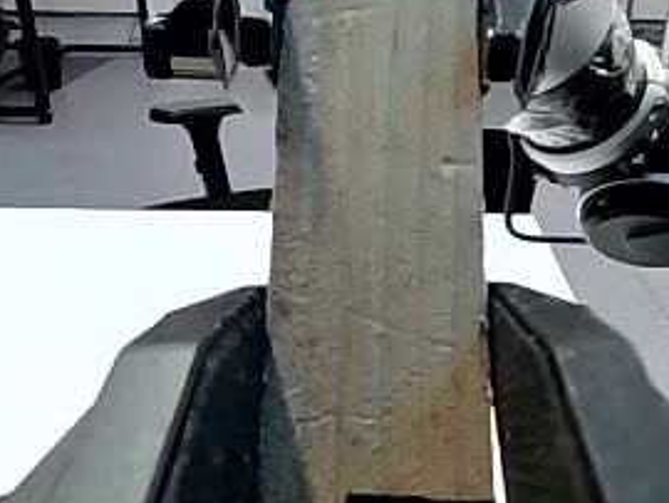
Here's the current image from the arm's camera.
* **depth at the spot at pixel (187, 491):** 2.5 in.
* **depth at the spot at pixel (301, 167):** 3.9 in.
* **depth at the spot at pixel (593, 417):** 2.5 in.
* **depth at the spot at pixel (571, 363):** 2.8 in.
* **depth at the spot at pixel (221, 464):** 2.9 in.
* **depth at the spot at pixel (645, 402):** 2.6 in.
